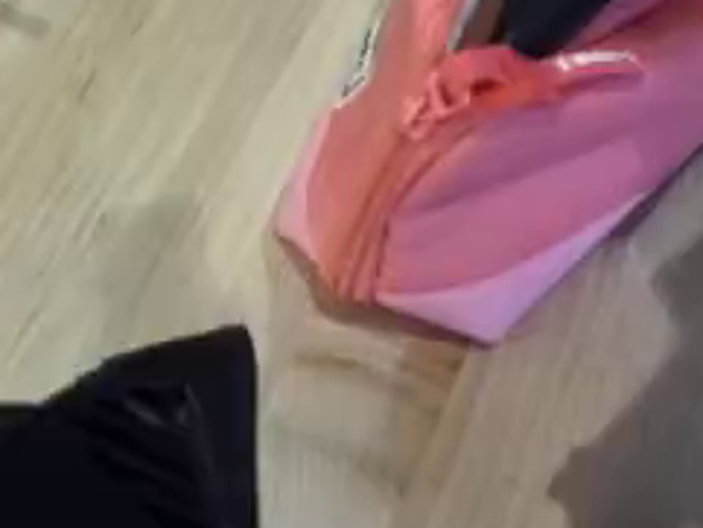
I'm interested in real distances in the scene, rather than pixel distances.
Pixel (649, 65) and pixel (158, 319) are 6 inches apart.
Pixel (16, 441) and pixel (497, 158) are 6 inches apart.
Pixel (141, 462) and pixel (573, 170) are 6 inches apart.
Of the pair pixel (141, 462) and the bag near (552, 158), the one farther out is the bag near (552, 158).
In camera coordinates, pixel (158, 319) has a depth of 12 inches.
